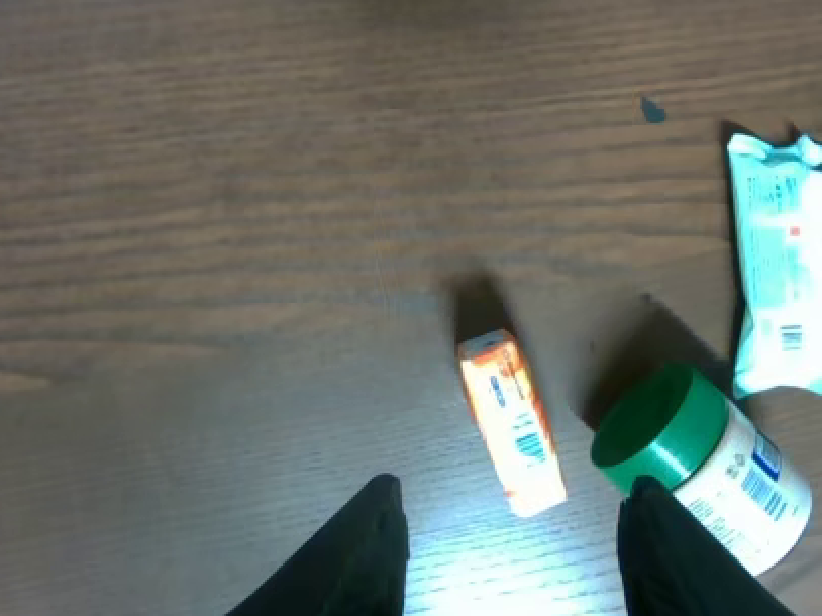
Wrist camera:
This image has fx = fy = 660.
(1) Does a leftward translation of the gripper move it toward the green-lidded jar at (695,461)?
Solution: No.
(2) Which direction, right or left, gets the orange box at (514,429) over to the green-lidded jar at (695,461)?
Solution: Right.
